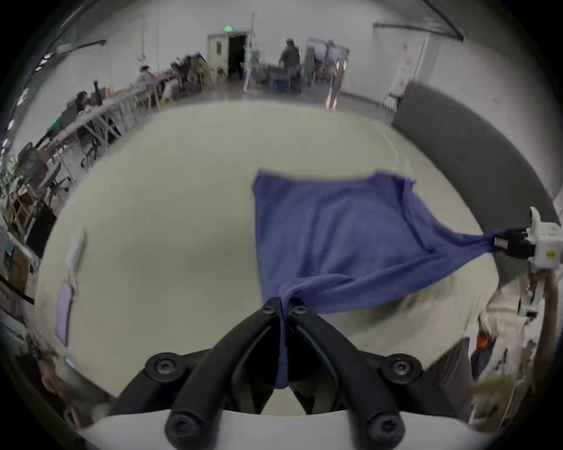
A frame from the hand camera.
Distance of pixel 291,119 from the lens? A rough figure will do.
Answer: 73 cm.
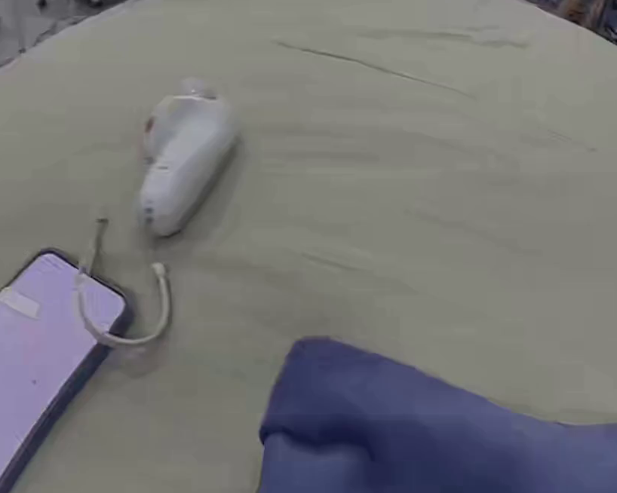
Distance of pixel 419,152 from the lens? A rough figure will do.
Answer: 33 cm.
